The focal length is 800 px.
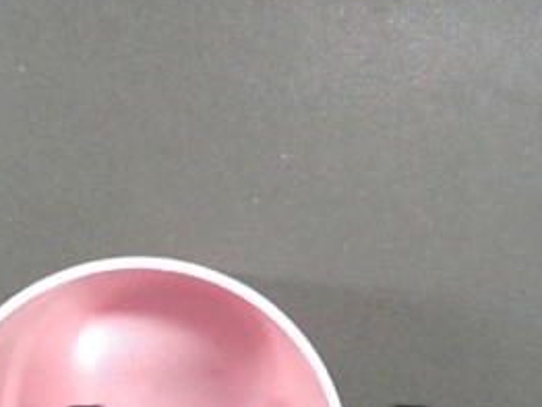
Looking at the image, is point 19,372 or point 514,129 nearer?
point 19,372

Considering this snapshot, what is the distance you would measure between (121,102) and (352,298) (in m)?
0.084

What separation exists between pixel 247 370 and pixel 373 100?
8.2cm

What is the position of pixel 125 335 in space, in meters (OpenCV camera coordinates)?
(-0.038, 0.034, 0.209)

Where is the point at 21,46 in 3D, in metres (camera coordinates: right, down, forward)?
(-0.068, -0.043, 0.217)

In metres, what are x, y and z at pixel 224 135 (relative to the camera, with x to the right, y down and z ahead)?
(-0.013, -0.019, 0.221)

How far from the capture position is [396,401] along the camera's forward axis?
0.224 metres

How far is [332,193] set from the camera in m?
0.223

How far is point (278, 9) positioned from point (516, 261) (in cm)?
9.8

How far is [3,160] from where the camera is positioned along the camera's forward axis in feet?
0.709

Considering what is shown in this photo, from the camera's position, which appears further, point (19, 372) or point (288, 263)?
point (288, 263)

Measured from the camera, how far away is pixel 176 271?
207 millimetres

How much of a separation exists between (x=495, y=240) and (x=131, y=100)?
0.109 meters

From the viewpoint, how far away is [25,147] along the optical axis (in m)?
0.217

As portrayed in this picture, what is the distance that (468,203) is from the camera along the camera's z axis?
0.226 meters

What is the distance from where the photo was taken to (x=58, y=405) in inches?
7.94

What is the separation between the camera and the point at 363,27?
224 millimetres

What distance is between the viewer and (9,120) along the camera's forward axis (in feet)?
0.710

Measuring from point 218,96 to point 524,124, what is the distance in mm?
88

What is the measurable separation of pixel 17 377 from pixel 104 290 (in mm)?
30
